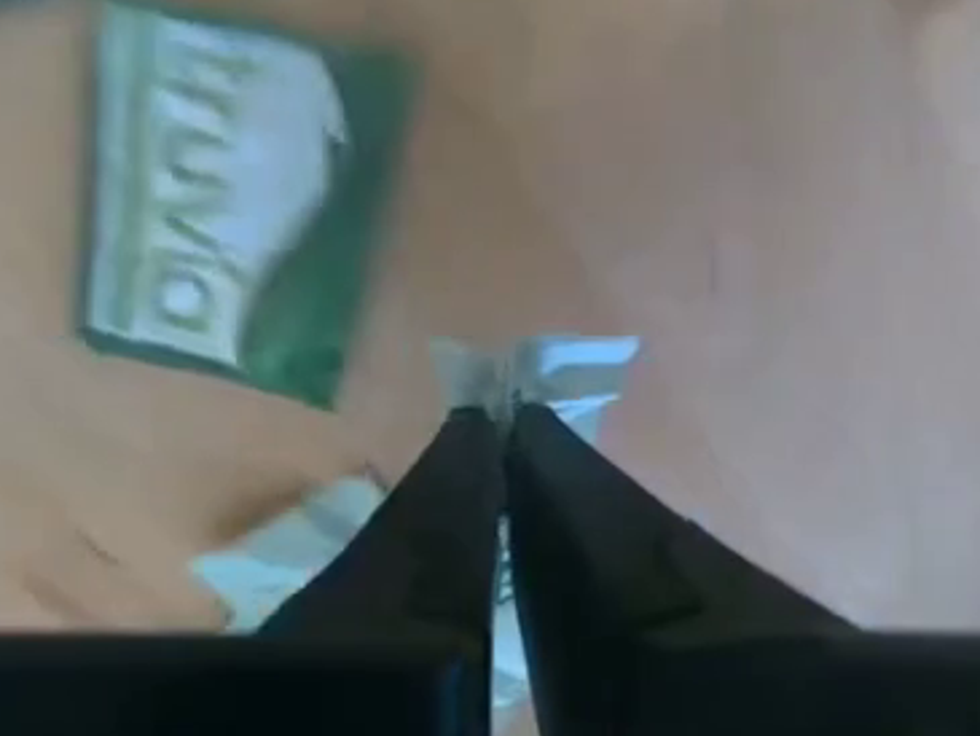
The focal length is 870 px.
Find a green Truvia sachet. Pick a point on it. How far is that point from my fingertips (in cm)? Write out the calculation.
Where the fingertips would meet: at (487, 449), depth ≈ 10.9 cm
Green Truvia sachet: at (251, 114), depth ≈ 11.0 cm
Forward = object depth - fingertip depth = 11.0 - 10.9 = 0.1 cm
Right of the fingertips ≈ -3.0 cm
Down from the fingertips ≈ -4.2 cm
Total distance = √(forward² + right² + down²) = √(0.1² + (-3.0)² + (-4.2)²) = 5.2 cm
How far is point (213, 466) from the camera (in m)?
0.139
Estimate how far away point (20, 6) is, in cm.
10.6
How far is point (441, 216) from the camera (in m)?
0.117
